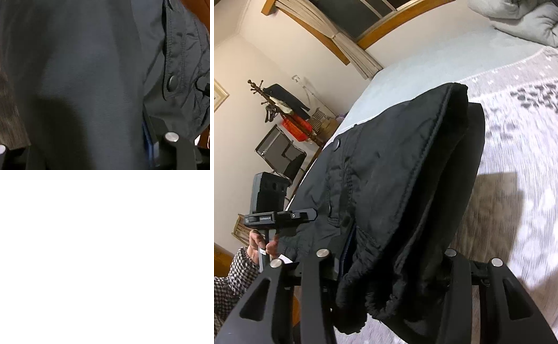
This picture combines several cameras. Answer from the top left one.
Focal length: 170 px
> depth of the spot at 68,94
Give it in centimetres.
About 6.6 cm.
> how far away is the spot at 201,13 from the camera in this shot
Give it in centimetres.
Its depth is about 114.1 cm.
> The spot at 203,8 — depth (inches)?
Estimated at 44.4 in.
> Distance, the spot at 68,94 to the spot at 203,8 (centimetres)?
It's about 144.3 cm.
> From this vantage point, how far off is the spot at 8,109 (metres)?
Somewhere near 0.161 m.
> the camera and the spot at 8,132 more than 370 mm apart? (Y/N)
N
